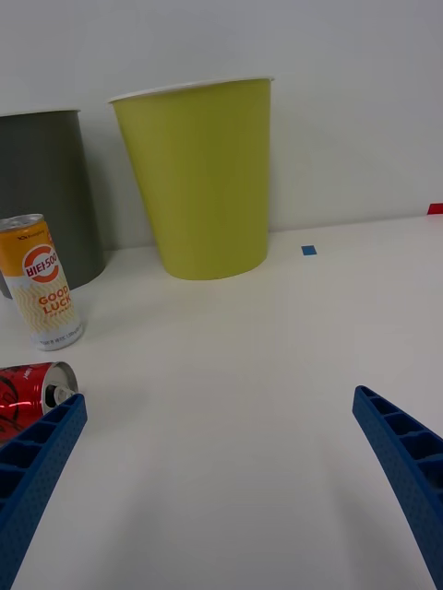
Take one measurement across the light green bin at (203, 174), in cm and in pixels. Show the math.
Physical size ≈ 22.9 cm
Edges: (189, 84), (214, 278)
Size in the image = √((214 − 189)² + (278 − 84)²) = 196 px
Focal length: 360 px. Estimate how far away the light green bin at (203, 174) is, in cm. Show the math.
Depth = focal length × physical size / size in the image = 360 × 22.9 / 196 = 42.1 cm
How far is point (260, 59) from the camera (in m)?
0.52
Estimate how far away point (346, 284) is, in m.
0.43
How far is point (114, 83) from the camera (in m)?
0.53
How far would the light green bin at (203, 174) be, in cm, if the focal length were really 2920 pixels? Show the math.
Depth = focal length × physical size / size in the image = 2920 × 22.9 / 196 = 341.2 cm
